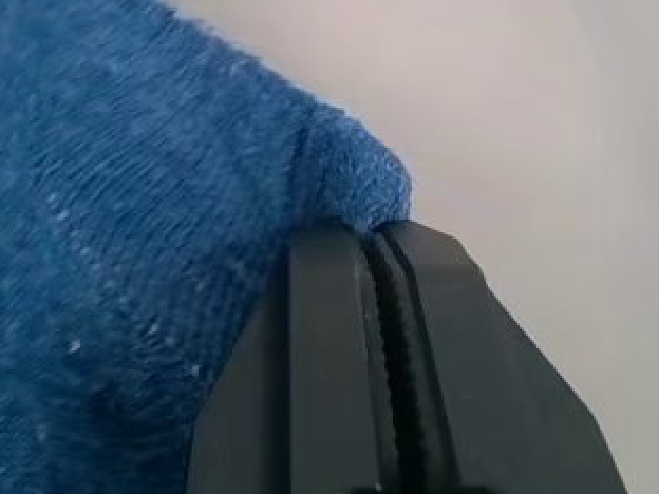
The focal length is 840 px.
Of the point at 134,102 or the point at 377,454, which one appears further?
the point at 134,102

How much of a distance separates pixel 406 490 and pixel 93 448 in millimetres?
33

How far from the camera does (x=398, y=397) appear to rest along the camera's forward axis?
69 mm

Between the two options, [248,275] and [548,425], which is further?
[248,275]

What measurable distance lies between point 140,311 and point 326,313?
0.083 feet

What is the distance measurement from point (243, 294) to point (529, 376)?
35 millimetres

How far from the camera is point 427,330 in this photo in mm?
70

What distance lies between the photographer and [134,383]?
0.09m

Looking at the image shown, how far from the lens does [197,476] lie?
61mm

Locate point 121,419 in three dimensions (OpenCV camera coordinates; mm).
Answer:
(-21, 17, 84)

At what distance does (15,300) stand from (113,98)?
0.088 ft

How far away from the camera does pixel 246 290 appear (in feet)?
0.30

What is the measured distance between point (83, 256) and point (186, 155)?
1.8 centimetres

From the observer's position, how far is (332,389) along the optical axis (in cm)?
6.6

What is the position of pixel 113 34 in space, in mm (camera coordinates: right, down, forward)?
(-26, -26, 98)

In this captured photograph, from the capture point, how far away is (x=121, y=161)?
0.09m

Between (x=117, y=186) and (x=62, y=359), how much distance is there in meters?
0.02

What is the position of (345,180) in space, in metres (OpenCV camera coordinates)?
(0.002, -0.008, 0.094)

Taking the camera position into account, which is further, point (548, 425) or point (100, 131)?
point (100, 131)

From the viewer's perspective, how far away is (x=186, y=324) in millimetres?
89

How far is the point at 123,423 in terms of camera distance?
0.274 ft
